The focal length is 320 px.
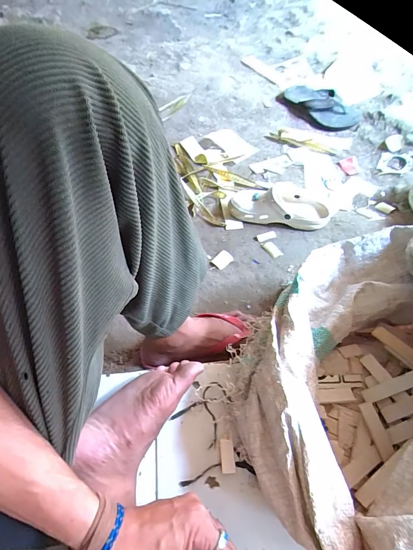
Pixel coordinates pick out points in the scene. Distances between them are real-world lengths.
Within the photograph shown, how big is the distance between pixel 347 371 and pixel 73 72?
0.482 m

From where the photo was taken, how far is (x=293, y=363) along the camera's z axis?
39.3 cm

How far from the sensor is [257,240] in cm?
75.8

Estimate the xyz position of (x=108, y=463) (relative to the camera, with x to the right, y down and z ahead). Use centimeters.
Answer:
(-11.8, 22.7, 37.9)

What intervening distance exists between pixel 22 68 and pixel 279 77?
45.15 inches

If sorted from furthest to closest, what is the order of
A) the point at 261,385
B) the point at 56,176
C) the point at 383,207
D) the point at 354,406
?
the point at 383,207, the point at 354,406, the point at 261,385, the point at 56,176

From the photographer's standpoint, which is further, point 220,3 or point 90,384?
point 220,3

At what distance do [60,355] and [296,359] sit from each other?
0.910 feet

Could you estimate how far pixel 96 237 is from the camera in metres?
0.227

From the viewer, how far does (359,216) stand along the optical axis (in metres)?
0.793

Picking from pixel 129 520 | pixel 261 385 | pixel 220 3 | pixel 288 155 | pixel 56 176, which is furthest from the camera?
pixel 220 3

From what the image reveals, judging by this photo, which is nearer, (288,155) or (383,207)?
(383,207)

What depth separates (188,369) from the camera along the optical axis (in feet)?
1.421

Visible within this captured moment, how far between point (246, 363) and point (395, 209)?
595 millimetres

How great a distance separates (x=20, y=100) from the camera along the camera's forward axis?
0.166 m

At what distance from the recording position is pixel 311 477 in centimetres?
31.4

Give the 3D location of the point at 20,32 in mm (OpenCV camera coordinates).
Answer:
(-100, -131, 170)

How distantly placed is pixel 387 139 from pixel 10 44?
3.247 ft

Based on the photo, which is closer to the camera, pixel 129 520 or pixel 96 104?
pixel 96 104

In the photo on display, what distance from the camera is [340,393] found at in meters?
0.448

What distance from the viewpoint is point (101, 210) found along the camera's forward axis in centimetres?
21.9

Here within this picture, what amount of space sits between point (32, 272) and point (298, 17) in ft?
4.951

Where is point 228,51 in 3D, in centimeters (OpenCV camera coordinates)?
(8.2, -84.0, 118.4)
